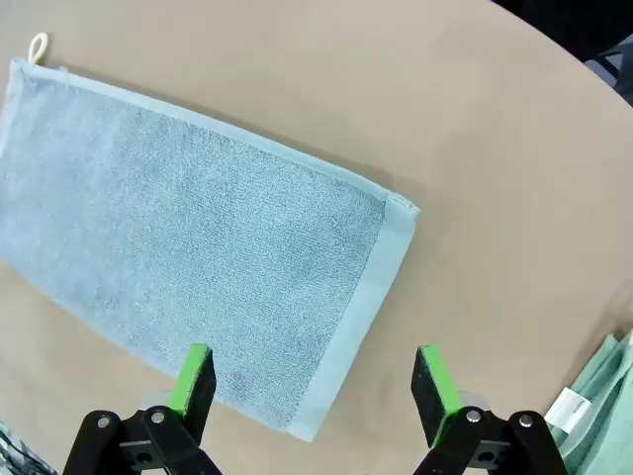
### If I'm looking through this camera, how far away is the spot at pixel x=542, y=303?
Approx. 20.3 cm.

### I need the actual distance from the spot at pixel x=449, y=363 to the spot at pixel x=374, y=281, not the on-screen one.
Approx. 7.7 cm.

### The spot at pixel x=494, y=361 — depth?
Approx. 21.3 cm.

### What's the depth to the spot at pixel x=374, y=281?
Approx. 21.1 cm.

